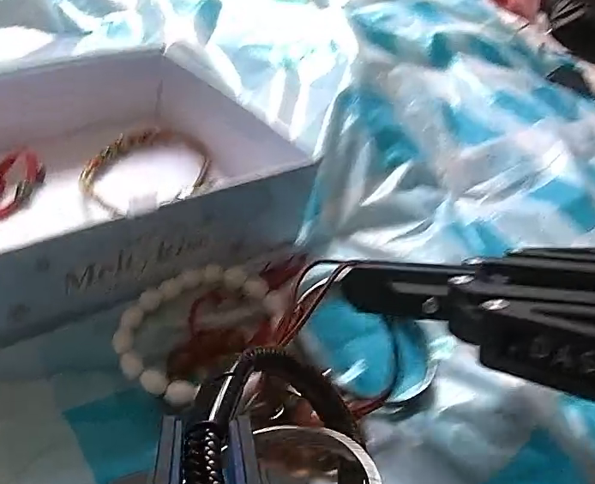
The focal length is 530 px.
Q1. How far away does the spot at pixel column 198, row 458 sit from the point where this was shot?
A1. 4.4 in

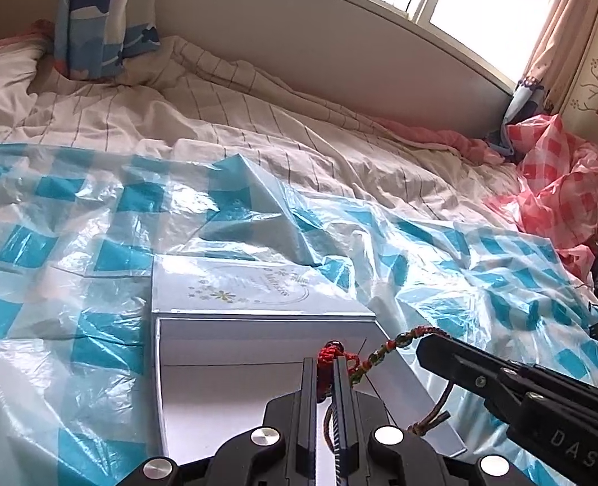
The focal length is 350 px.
Q2. How far away does the spot at pixel column 414, row 347 sit from the point where this was shot?
A2. 12.8 in

